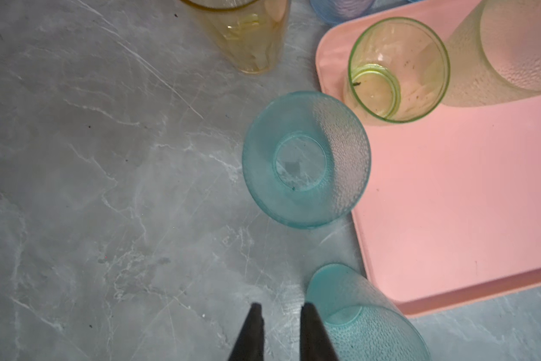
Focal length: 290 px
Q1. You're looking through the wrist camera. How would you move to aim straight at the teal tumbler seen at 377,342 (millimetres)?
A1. 55 mm to the right; 81 mm down

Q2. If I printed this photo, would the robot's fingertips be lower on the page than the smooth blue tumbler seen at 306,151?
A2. yes

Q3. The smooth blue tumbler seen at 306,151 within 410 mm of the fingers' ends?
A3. yes

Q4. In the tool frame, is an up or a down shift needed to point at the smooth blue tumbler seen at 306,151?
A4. down

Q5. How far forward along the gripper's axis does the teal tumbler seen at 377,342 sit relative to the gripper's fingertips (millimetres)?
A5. ~44 mm

